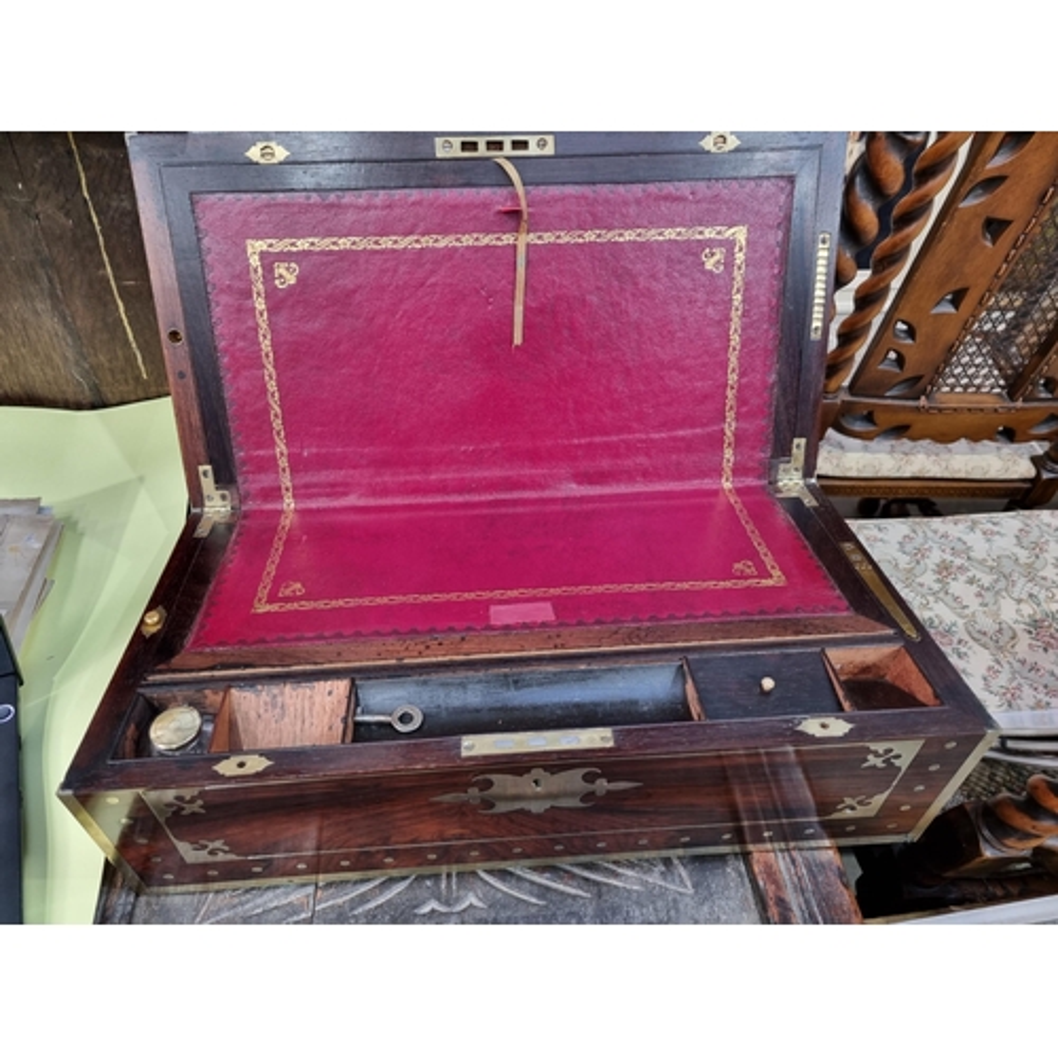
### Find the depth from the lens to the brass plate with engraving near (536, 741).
22.6 inches

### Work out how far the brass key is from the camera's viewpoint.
24.1 inches

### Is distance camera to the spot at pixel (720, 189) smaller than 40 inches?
Yes

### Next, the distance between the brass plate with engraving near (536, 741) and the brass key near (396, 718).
3.3 inches

